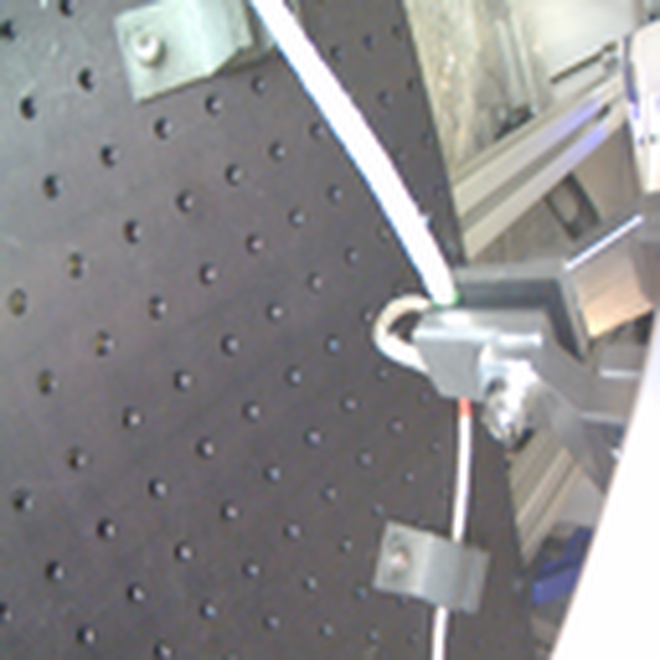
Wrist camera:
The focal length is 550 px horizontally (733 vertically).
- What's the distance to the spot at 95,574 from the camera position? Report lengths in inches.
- Approximately 8.0 in
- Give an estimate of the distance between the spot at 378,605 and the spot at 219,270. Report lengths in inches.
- Approximately 6.6 in
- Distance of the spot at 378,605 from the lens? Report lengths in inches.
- Approximately 11.7 in
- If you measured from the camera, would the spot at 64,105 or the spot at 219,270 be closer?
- The spot at 64,105
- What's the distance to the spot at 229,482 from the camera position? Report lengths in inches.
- Approximately 9.4 in
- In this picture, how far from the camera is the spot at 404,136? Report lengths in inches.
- Approximately 11.7 in
